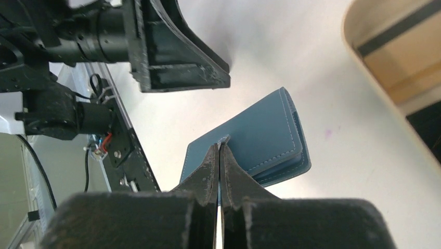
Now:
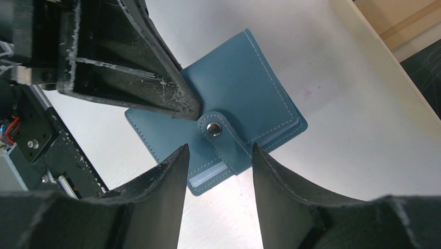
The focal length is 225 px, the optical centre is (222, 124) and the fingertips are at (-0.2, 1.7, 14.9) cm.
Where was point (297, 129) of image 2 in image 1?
[299, 166]
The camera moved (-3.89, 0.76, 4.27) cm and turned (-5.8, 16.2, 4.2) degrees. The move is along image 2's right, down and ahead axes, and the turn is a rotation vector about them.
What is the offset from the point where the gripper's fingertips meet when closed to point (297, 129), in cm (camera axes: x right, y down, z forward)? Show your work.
Same point in image 1: (299, 166)
Lens distortion: small
With the camera's turn undone = (299, 166) rotated by (5.8, -16.2, -4.2) degrees = (234, 138)
Shift in x = 234 - 297 = -63 px
Pixels from centre = 234 - 222 = 12 px
Depth = (focal length * move right - pixels from centre * move ahead) / shift = (225 * (-3.89) - 12 * 4.27) / (-63) = (-875.25 - 51.24) / (-63) = -926.49 / (-63) = 14.7 cm
Right of the camera = (x - centre x) * depth / focal length = (297 - 222) * 14.7 / 225 = 4.9 cm
Down from the camera = (y - centre y) * depth / focal length = (129 - 124) * 14.7 / 225 = 0.3 cm
Offset = (right, down, depth) - fingertips = (4.9, 0.3, 14.7) - (-0.2, 1.7, 14.9) = (5.1, -1.4, -0.2) cm
Is that point where the fingertips would close? no
